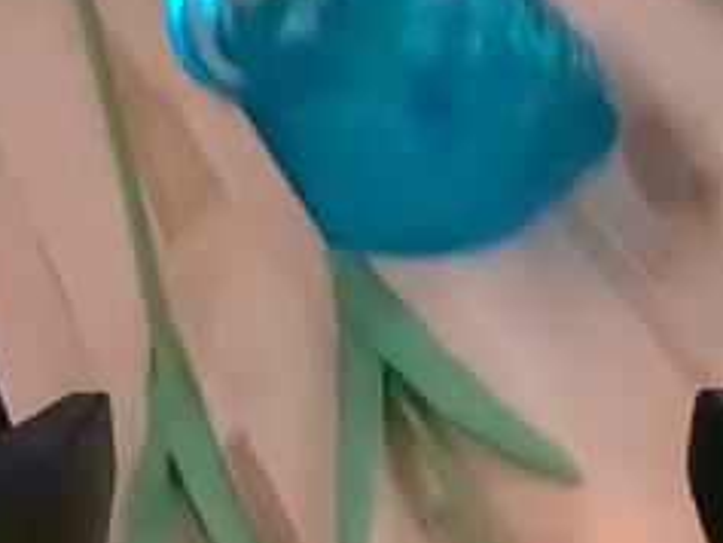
Of the blue vase at (x=395, y=50) and the surface at (x=257, y=462), the one with the larger depth is the surface at (x=257, y=462).
The camera sees the surface at (x=132, y=221) at a depth of 37 cm.
Measured from the camera, the surface at (x=318, y=413) is 31 cm away.
The estimated depth of the surface at (x=578, y=65) from the camera is 21 cm.
